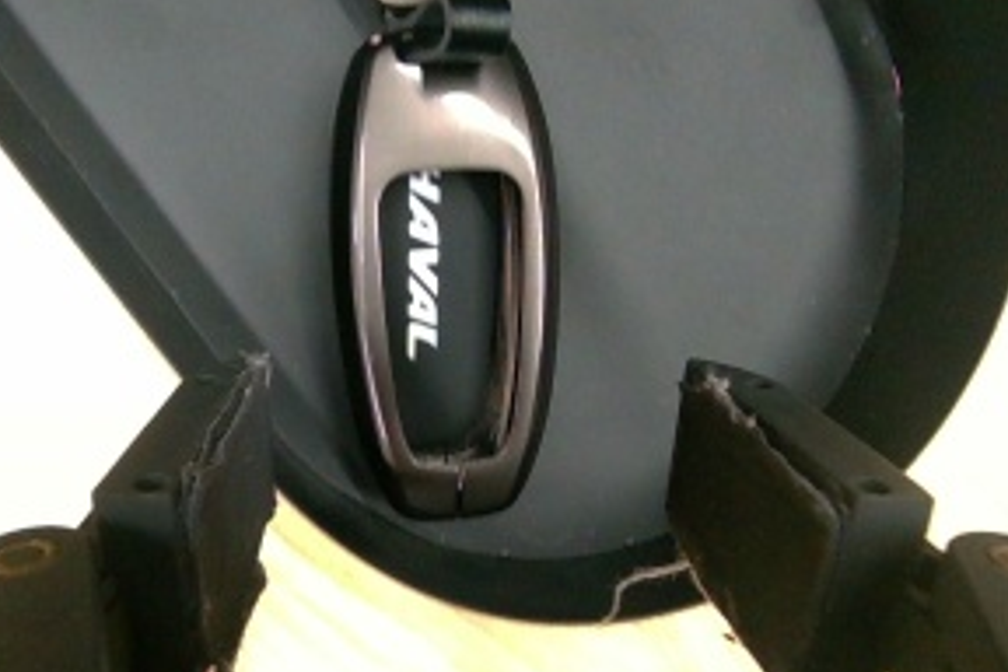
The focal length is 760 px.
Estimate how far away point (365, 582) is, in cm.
16.4
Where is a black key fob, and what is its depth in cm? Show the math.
Position in the image: (446, 215)
Edge pixels: (341, 276), (554, 276)
Size in the image = 554 - 341 = 213 px
Actual size ≈ 3.9 cm
Depth = focal length × actual size / size in the image = 760 × 3.9 / 213 = 13.9 cm
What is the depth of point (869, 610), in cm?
7.4
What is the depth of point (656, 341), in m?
0.16
